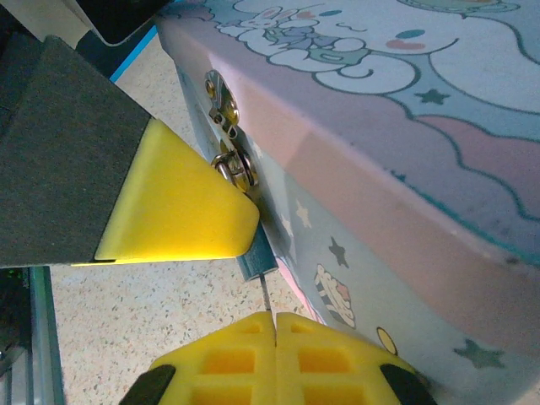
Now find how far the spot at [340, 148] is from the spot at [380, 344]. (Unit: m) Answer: 0.045 metres
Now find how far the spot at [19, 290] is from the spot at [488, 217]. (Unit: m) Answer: 0.464 metres
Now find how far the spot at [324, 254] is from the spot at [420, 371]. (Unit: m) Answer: 0.031 metres
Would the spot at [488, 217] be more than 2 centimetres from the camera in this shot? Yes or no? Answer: Yes
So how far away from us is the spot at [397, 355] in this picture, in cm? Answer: 6.6 centimetres
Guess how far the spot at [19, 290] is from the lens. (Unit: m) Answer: 0.370 metres
